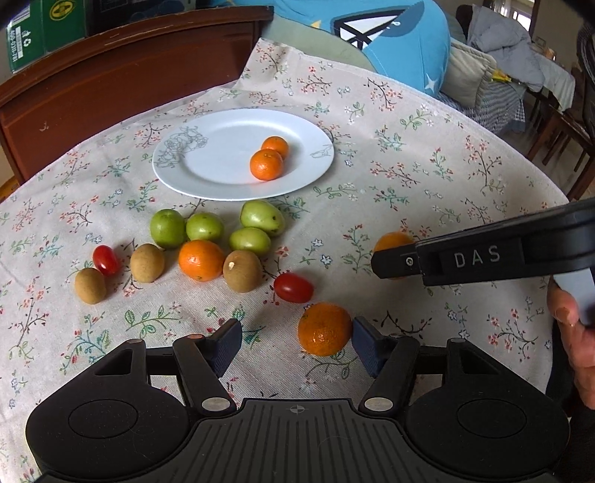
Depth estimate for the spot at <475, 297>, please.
8.0 in.
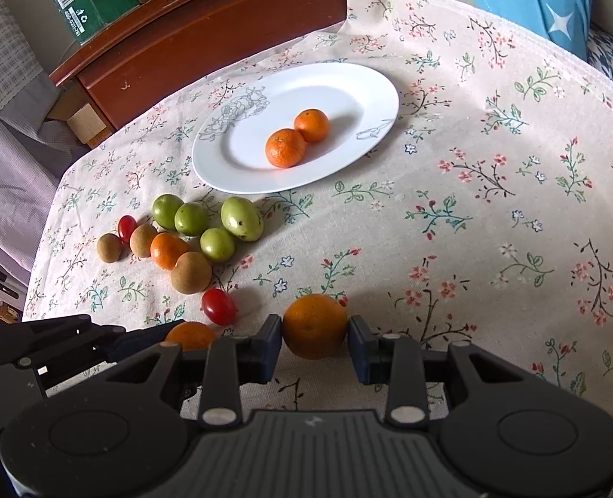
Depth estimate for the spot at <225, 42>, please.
14.8 in.
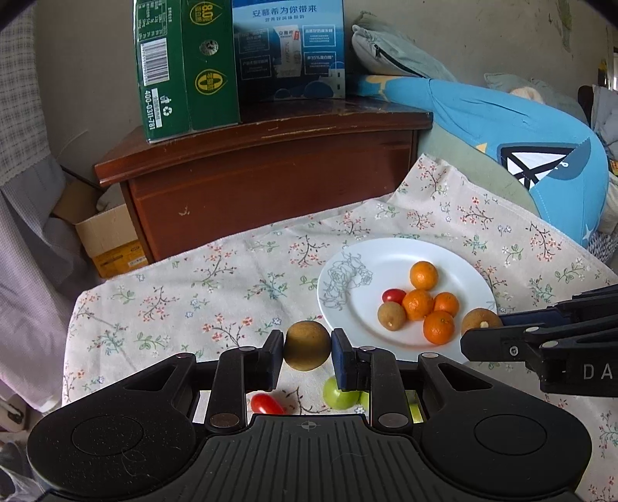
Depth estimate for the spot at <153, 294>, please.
12.8 in.
